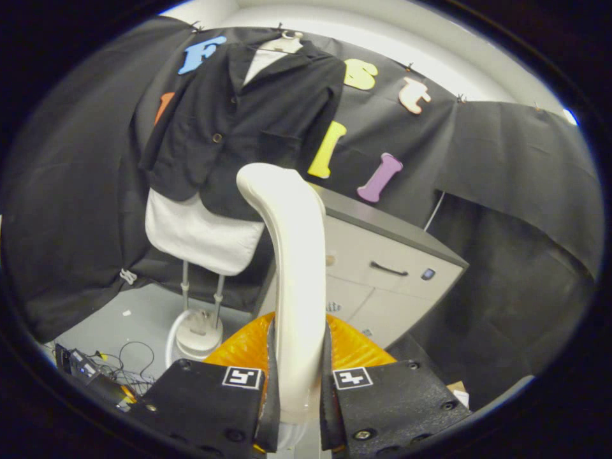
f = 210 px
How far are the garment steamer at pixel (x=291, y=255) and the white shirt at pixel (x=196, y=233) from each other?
0.439 m

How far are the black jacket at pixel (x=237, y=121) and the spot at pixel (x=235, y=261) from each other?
0.403 m

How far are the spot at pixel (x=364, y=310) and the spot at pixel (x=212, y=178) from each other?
0.569 m

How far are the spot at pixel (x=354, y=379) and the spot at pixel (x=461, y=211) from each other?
1.193 m

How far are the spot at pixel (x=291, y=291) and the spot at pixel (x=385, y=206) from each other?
1.054 m

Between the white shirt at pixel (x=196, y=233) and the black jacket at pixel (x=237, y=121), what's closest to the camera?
the black jacket

